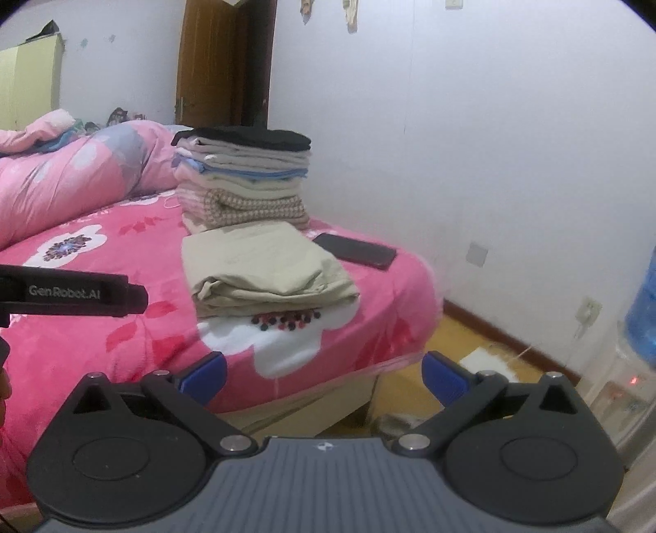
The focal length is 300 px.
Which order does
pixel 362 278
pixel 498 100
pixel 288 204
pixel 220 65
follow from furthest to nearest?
pixel 220 65
pixel 498 100
pixel 288 204
pixel 362 278

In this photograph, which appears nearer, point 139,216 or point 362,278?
point 362,278

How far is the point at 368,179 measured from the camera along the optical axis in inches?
57.36

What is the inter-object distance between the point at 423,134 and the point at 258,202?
36.27 inches

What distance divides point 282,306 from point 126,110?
2.62 meters

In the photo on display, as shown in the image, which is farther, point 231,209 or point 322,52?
point 322,52

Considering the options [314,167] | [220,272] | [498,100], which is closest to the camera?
[220,272]

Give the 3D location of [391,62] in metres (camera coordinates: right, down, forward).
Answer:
(0.306, -1.011, 1.125)

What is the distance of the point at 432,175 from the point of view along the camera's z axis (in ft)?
3.87

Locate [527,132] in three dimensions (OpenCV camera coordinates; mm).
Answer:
(712, -528, 811)

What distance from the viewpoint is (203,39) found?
5.676ft

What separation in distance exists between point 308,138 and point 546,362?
113.0 centimetres

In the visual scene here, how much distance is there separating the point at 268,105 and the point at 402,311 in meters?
2.05

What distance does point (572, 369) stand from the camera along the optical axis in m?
0.85

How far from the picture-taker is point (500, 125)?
882 mm

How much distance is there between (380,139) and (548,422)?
147.2cm

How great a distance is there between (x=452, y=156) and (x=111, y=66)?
2646 millimetres

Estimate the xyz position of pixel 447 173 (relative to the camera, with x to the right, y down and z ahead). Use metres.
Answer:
(0.497, -0.441, 1.121)

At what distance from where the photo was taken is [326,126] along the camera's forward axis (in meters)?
1.57

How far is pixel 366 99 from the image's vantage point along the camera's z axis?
130.8 centimetres

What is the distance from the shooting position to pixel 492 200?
1.00 metres

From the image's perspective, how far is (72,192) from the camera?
63.6 centimetres

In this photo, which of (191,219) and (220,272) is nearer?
(220,272)
